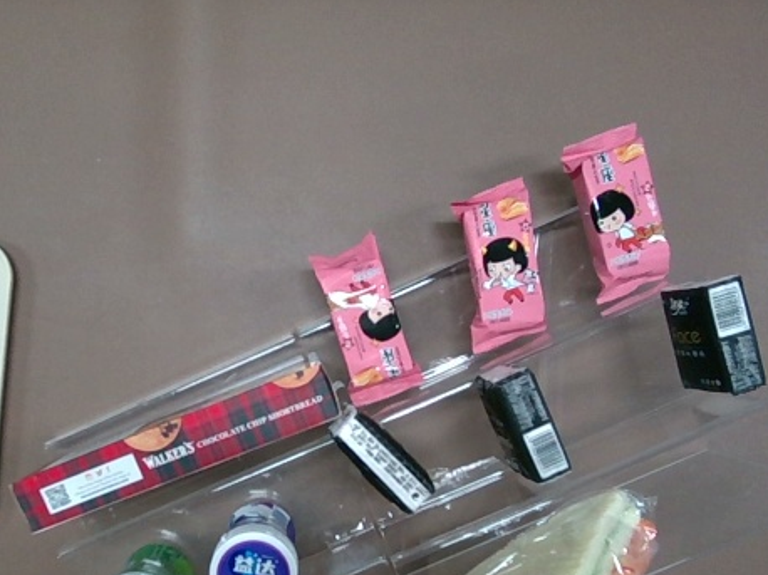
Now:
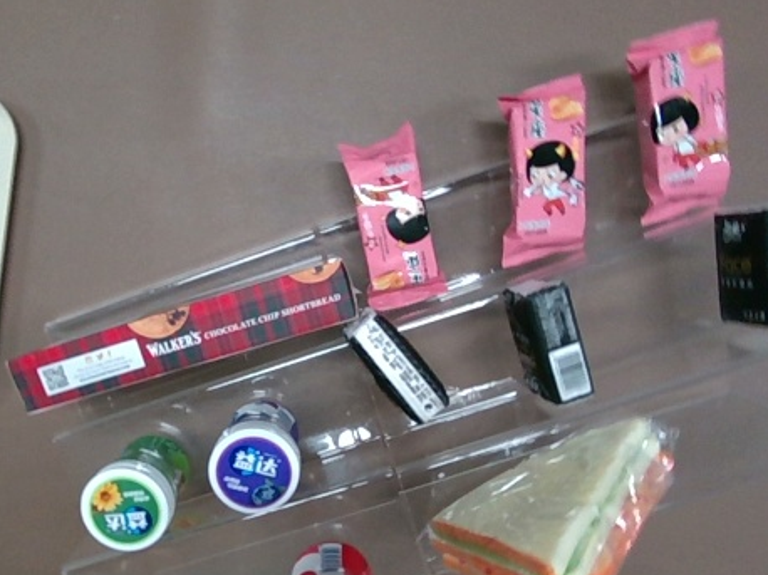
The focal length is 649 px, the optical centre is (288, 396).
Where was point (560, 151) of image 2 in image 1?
[513, 246]
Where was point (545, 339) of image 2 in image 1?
[518, 422]
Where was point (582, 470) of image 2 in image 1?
[567, 546]
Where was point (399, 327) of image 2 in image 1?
[382, 420]
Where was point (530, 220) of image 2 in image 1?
[493, 310]
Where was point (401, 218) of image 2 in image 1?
[373, 319]
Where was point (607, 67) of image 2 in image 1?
[547, 167]
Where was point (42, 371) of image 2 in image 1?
[45, 491]
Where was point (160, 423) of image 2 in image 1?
[161, 531]
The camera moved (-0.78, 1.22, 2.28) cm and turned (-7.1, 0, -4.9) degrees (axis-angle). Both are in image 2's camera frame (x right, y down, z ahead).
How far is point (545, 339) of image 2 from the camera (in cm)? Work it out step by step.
In image 1: (518, 422)
Lens distortion: small
Without the rotation = (518, 422) rotated by (7.1, 0, 4.9) degrees = (519, 361)
Parallax in x = 519 − 545 = -26 px
Pixels from centre = 519 − 288 = 231 px
Depth = (focal length × move right − pixels from centre × move ahead) ÷ parallax = (649 × (-0.78) − 231 × 2.28) ÷ (-26) = (-506.22 − 526.68) ÷ (-26) = -1032.9 ÷ (-26) = 39.7 cm
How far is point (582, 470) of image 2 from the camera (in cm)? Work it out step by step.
In image 1: (567, 546)
Lens distortion: small
Without the rotation = (567, 546) rotated by (7.1, 0, 4.9) degrees = (551, 486)
Parallax in x = 551 − 582 = -31 px
Pixels from centre = 551 − 288 = 263 px
Depth = (focal length × move right − pixels from centre × move ahead) ÷ parallax = (649 × (-0.78) − 263 × 2.28) ÷ (-31) = (-506.22 − 599.64) ÷ (-31) = -1105.86 ÷ (-31) = 35.7 cm
